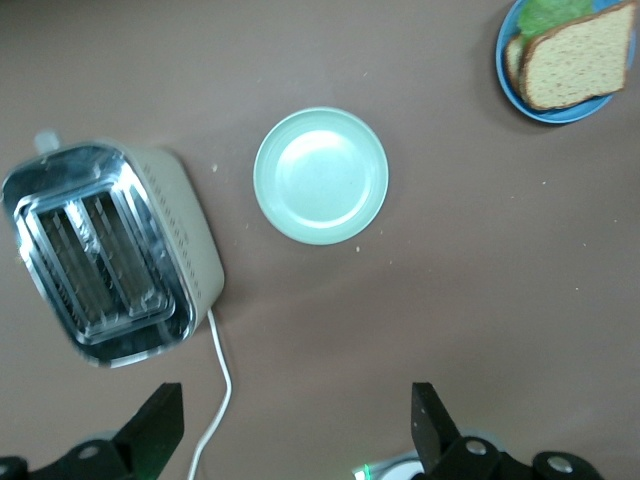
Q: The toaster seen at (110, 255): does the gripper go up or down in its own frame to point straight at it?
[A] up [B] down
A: A
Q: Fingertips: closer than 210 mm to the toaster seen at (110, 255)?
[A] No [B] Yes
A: A
